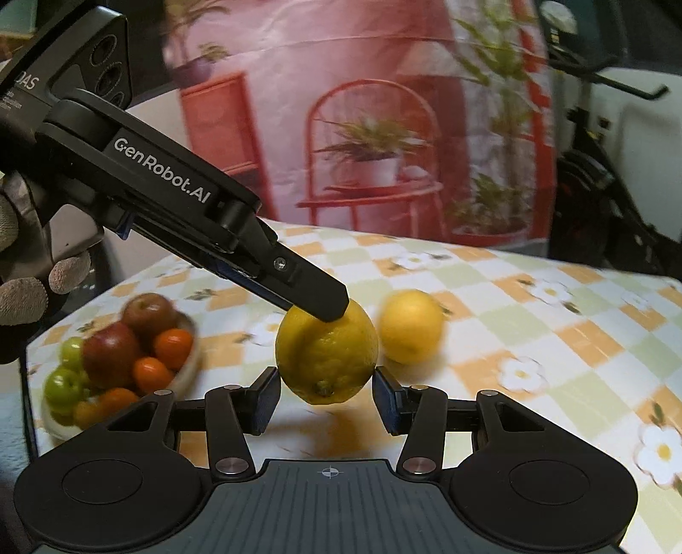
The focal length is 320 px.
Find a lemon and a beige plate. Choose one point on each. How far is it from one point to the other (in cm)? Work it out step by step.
Lemon: at (325, 362), depth: about 13.0 cm
Beige plate: at (183, 379), depth: about 23.4 cm
Gap across the image: about 12.2 cm
Depth gap = 23.4 - 13.0 = 10.4 cm
Straight-line distance = sqrt(gap across the image^2 + depth gap^2) = sqrt(12.2^2 + 10.4^2) = 16.0 cm
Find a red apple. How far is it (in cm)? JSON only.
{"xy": [112, 350], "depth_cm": 22.1}
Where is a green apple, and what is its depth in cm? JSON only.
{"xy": [62, 389], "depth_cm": 20.9}
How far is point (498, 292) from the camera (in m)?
0.306
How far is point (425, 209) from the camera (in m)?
0.960
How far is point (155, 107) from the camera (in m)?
0.948
